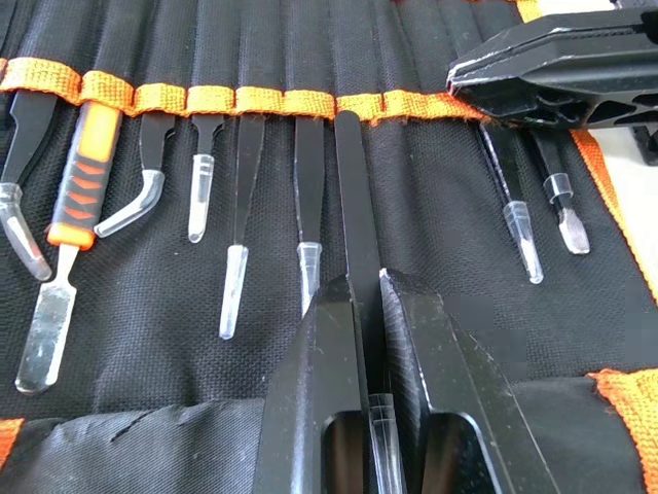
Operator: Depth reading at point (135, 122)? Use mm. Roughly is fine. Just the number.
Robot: 128
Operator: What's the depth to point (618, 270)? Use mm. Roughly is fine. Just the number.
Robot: 123
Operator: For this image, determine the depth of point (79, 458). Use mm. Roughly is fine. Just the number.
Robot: 85
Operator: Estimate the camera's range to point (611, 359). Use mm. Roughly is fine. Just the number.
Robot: 110
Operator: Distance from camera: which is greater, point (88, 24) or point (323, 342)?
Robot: point (88, 24)
